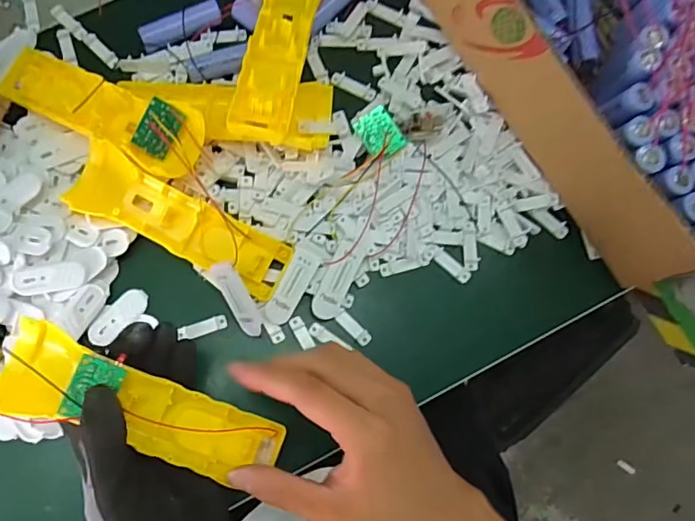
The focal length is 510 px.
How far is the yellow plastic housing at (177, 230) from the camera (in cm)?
35.7
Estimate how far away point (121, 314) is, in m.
0.36
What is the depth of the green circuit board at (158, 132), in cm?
34.5
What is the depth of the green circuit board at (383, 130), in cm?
37.8
